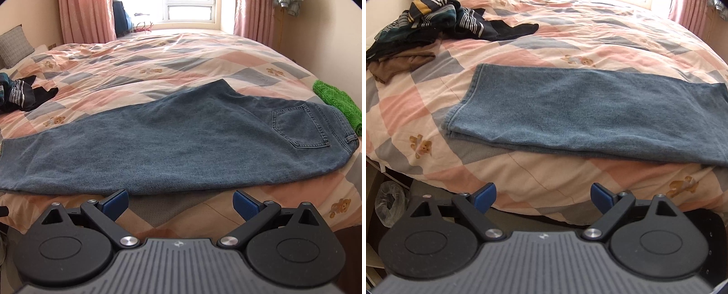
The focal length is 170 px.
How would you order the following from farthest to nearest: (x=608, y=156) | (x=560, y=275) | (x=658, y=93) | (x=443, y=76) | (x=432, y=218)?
(x=443, y=76), (x=658, y=93), (x=608, y=156), (x=432, y=218), (x=560, y=275)

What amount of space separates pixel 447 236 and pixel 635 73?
362mm

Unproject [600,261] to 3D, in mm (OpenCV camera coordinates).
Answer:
(19, 38, 46)

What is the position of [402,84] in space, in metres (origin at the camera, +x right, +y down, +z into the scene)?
(-0.380, -0.168, 0.320)

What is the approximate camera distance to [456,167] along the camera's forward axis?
246 millimetres

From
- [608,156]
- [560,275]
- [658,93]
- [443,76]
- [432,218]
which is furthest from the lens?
[443,76]

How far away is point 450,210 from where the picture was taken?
0.084 metres

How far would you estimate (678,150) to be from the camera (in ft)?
0.587

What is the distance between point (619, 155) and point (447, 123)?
0.246m

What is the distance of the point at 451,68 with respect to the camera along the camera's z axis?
1.109 ft

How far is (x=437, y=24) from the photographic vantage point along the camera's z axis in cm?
34.0

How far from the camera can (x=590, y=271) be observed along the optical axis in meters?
0.042

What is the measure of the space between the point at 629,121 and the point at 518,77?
20.3cm

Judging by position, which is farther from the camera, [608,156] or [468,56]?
[468,56]

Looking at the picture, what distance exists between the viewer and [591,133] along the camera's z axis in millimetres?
219

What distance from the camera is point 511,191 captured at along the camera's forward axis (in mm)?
230

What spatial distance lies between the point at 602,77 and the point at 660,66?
8.33 inches

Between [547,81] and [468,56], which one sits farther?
[468,56]

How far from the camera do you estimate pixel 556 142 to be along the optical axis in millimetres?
213

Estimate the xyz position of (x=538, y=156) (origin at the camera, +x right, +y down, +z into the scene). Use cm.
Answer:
(-0.7, 1.2, 21.9)

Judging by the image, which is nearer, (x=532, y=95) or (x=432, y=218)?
(x=432, y=218)

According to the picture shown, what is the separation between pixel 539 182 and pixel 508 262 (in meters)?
0.175

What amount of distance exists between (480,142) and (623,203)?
204mm
